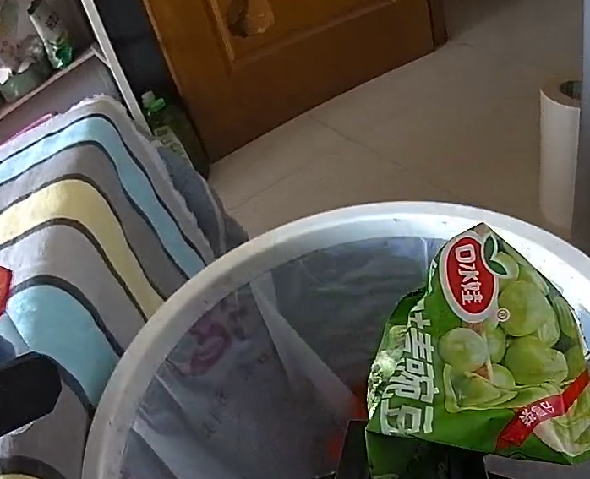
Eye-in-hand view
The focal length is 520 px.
Range to point 56,100? Measure in millimeters. A rough figure will do. -> The depth is 1246 millimetres.
Point 552,133: how much farther than point 495,418? Measure in millimeters. A rough figure will do. -> Point 552,133 is 654 millimetres farther back.
Is point 177,106 less than 700 millimetres out from the lens? (Y/N) -> N
Work out how far point 319,24 is from the camera's viewpoint. Measure in millimeters. A rough figure will do. -> About 1298 millimetres.
